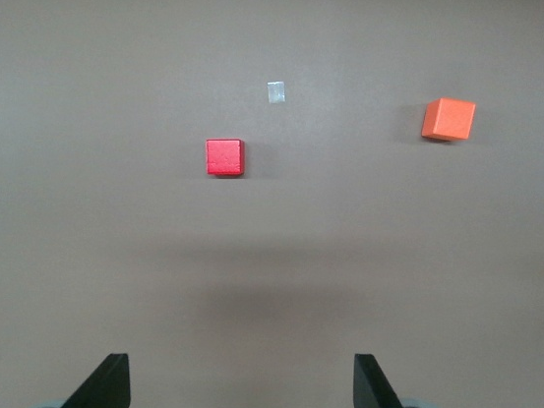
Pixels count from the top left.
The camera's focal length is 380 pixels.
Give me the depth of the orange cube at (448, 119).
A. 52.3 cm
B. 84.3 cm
A. 52.3 cm
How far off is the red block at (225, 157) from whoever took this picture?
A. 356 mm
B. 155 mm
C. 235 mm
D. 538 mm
D. 538 mm
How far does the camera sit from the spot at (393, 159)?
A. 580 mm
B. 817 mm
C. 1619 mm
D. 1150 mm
A. 580 mm
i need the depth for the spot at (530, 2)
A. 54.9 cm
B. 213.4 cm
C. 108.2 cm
A. 54.9 cm
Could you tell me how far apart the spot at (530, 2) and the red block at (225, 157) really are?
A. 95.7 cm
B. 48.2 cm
B. 48.2 cm
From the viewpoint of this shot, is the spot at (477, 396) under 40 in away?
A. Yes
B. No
A. Yes
